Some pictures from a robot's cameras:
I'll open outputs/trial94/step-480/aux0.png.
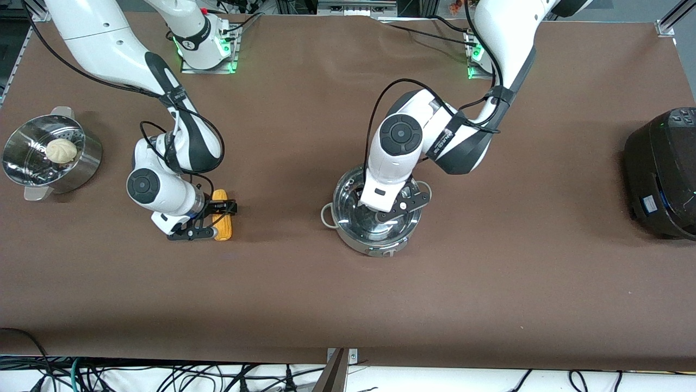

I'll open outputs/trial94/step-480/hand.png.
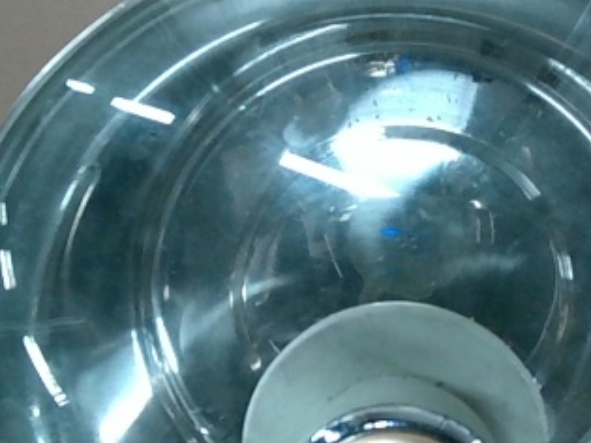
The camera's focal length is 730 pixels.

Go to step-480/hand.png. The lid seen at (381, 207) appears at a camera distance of 8.9 inches.
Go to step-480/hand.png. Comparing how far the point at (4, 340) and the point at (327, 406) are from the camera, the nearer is the point at (327, 406).
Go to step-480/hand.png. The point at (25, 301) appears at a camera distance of 8.6 inches.
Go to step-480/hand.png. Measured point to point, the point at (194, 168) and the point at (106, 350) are 2.4 inches apart.
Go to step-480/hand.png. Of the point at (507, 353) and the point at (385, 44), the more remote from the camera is the point at (385, 44).
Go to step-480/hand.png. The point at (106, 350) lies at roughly 9.1 inches from the camera.
